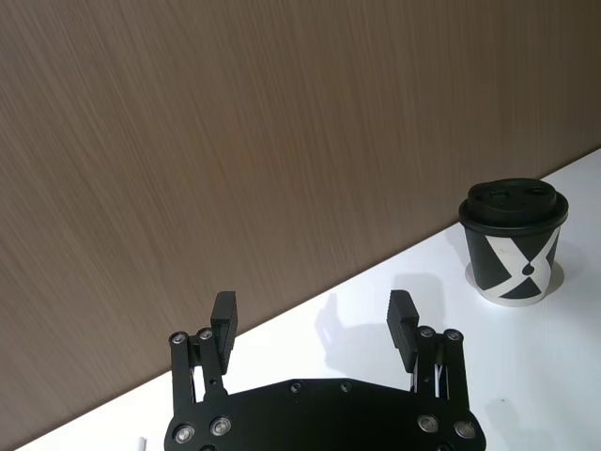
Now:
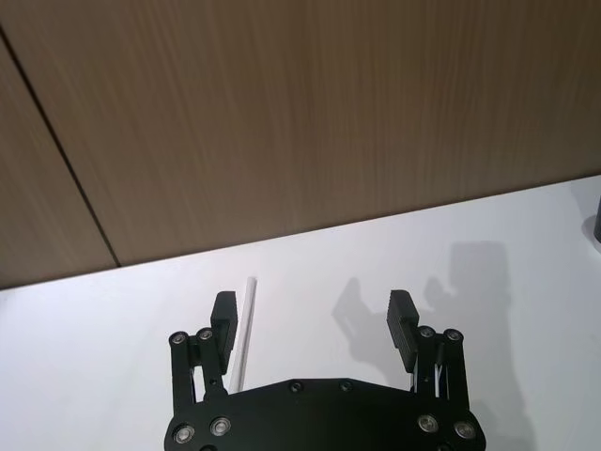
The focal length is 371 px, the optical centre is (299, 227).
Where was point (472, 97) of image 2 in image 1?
[331, 178]
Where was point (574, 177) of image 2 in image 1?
[447, 224]
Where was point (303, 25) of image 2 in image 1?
[137, 150]
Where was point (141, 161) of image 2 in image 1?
out of view
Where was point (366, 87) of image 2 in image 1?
[223, 194]
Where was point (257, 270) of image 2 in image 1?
[149, 422]
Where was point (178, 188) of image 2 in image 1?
[31, 352]
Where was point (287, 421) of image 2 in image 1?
on the gripper
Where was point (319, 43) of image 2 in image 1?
[160, 163]
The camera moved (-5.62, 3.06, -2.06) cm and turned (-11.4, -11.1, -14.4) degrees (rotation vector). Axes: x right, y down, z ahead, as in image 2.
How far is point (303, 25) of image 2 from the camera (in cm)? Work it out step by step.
Same point in image 1: (137, 150)
Lens distortion: small
Corrected for the turn = (137, 150) rotated by (11.4, 11.1, 14.4) degrees = (241, 46)
Disparity in x = 241 - 303 = -62 px
Pixels from centre = 241 - 299 = -58 px
Depth = (focal length · move right - pixels from centre · move ahead) / disparity = (371 · (-5.62) - (-58) · (-2.06)) / (-62) = (-2085.02 - 119.48) / (-62) = -2204.5 / (-62) = 35.6 cm
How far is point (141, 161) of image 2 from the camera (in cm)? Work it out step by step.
Same point in image 1: out of view, so can't triangulate
Depth ≈ 39.2 cm
